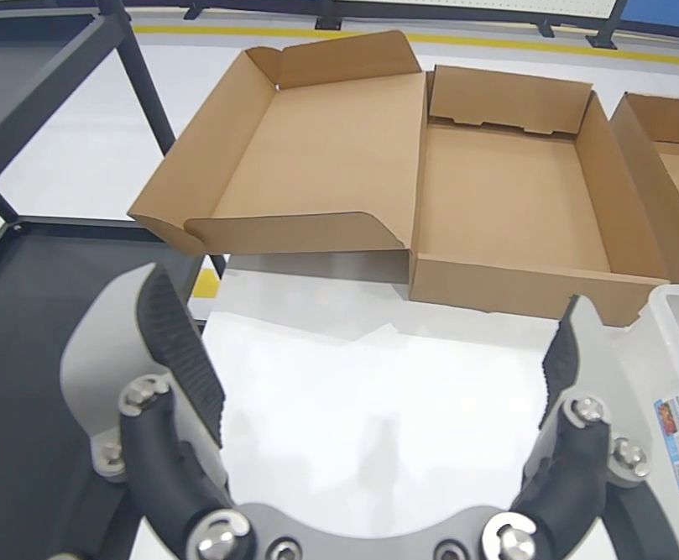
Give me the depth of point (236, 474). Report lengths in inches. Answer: ~11.8 in
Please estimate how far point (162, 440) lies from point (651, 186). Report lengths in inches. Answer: ~20.4 in
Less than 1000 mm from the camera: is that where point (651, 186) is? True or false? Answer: true
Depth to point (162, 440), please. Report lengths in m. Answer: ~0.079 m
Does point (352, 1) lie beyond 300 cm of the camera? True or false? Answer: false
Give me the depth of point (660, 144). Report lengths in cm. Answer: ~52.0 cm
